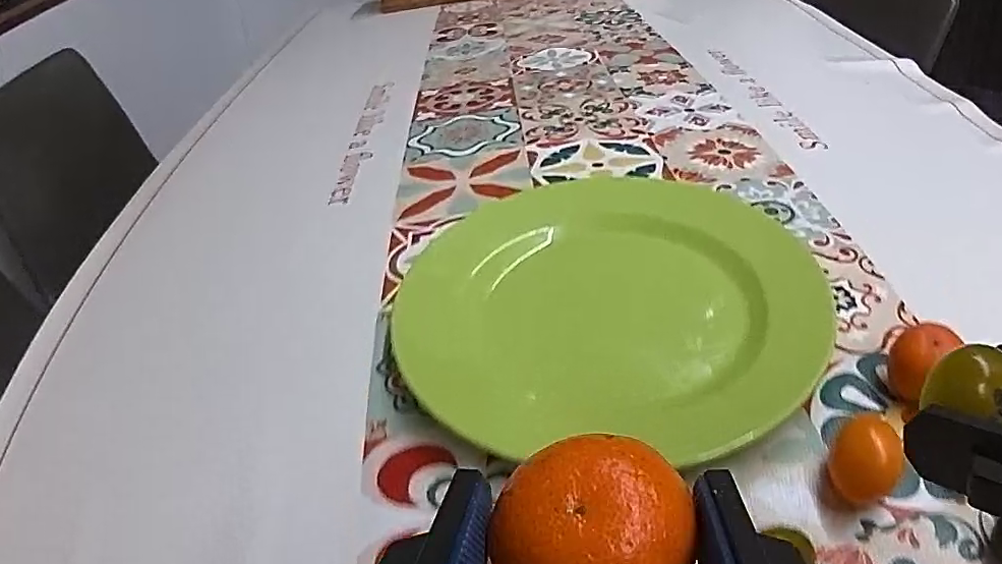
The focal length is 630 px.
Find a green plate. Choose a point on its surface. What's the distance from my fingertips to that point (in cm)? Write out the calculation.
Where the fingertips would meet: at (590, 490), depth ≈ 13.1 cm
Green plate: at (657, 312), depth ≈ 31.9 cm
Forward = object depth - fingertip depth = 31.9 - 13.1 = 18.8 cm
Right of the fingertips ≈ 3.4 cm
Down from the fingertips ≈ -4.2 cm
Straight-line distance = √(forward² + right² + down²) = √(18.8² + 3.4² + (-4.2)²) = 19.6 cm
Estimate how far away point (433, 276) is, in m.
0.326
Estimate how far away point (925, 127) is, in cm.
51.6
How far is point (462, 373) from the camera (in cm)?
27.8
